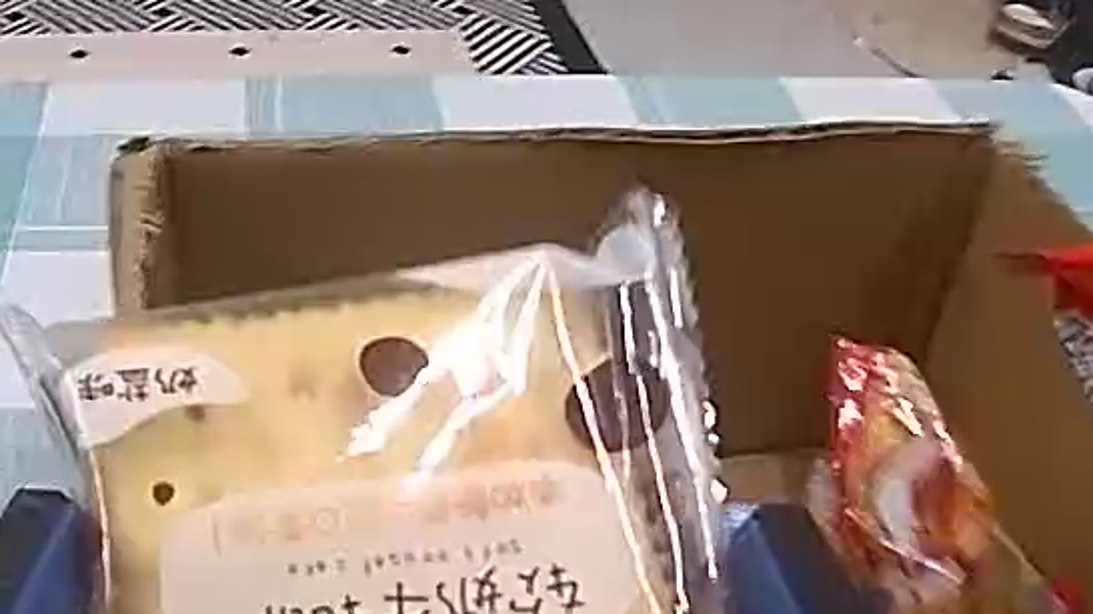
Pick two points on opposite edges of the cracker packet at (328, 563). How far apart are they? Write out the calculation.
Physical span: about 6.0 cm
Edges: (103, 605), (717, 491)
Apparent span = sqrt((717 - 103)^2 + (605 - 491)^2) = 624 px
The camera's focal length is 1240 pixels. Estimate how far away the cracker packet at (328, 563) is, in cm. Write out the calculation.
Depth = focal length * physical span / apparent span = 1240 * 6.0 / 624 = 11.9 cm
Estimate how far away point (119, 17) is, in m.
1.69
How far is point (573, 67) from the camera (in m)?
1.65
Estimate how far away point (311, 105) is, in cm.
50.4
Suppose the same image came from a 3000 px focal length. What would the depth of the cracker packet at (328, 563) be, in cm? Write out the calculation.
Depth = focal length * physical span / apparent span = 3000 * 6.0 / 624 = 28.8 cm
